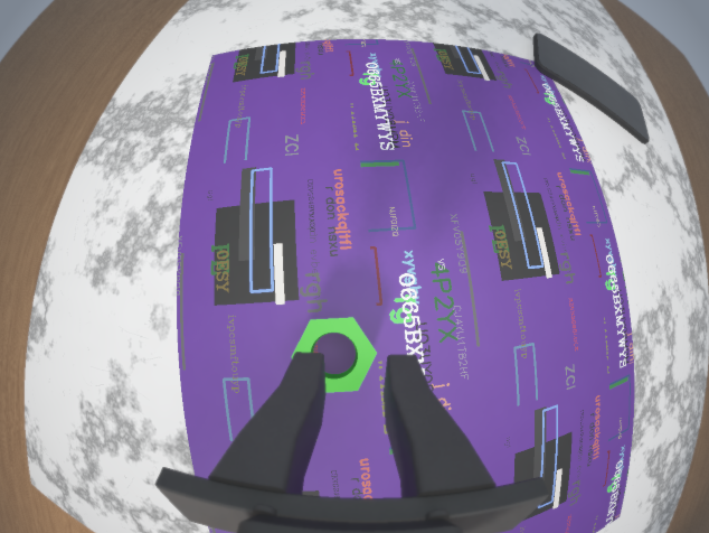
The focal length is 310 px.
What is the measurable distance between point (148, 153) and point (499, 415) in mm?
267

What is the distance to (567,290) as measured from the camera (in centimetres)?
15.9

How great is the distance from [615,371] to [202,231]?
0.275 meters

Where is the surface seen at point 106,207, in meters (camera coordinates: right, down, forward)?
(-0.163, -0.039, 0.155)

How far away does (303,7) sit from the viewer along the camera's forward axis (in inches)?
8.09

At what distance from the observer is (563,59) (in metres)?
0.202

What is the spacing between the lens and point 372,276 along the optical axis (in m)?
0.154

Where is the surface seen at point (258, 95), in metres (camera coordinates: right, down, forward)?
(-0.063, -0.113, 0.177)

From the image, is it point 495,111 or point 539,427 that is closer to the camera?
point 539,427

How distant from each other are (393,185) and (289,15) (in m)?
0.193

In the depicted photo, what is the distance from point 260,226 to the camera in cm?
15.7

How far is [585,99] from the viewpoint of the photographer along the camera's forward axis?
0.199 metres

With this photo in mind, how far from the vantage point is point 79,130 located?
963 mm

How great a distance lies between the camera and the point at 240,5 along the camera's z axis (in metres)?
0.206

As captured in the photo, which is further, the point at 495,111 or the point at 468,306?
the point at 495,111

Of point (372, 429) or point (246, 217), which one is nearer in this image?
point (372, 429)

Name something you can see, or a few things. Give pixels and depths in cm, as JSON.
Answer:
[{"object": "nut", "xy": [359, 340], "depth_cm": 13.0}, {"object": "phone", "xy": [589, 85], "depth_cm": 19.8}]

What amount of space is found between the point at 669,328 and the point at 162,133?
418 millimetres
